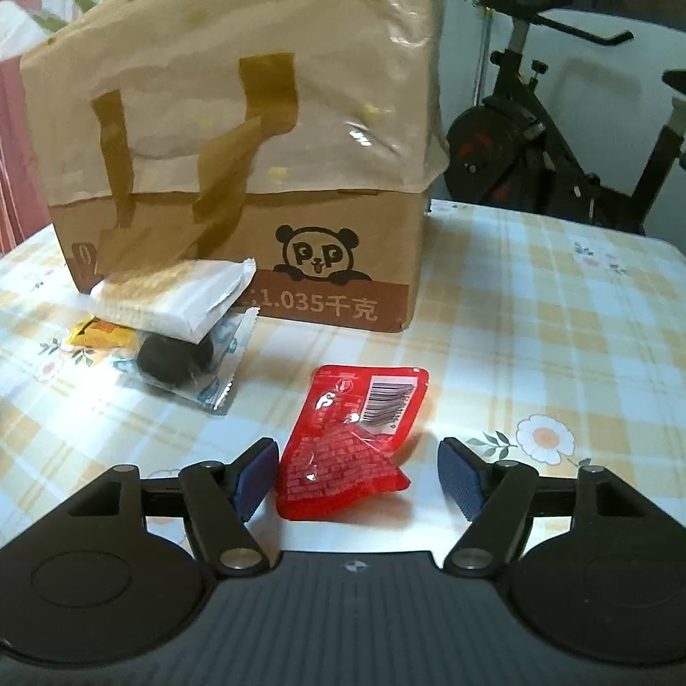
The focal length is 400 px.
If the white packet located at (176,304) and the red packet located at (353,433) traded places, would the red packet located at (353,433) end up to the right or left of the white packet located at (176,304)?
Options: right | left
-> left
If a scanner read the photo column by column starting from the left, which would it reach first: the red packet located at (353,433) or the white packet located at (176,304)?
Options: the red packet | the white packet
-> the white packet
